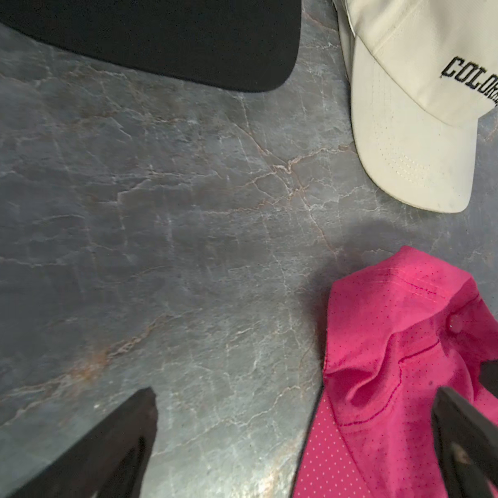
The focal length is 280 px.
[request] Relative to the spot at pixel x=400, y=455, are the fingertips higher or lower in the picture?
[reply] The fingertips are higher in the picture.
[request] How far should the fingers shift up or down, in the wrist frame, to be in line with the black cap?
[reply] It's 111 mm up.
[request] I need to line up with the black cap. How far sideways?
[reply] Estimate: 33 mm left.
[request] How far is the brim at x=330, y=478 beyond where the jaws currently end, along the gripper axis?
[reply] The brim at x=330, y=478: 32 mm.
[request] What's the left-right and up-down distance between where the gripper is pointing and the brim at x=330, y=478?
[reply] It needs 26 mm right and 112 mm down.
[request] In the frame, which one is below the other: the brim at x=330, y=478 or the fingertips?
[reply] In the frame, the brim at x=330, y=478 is below the fingertips.
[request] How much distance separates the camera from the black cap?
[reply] That's 155 mm.
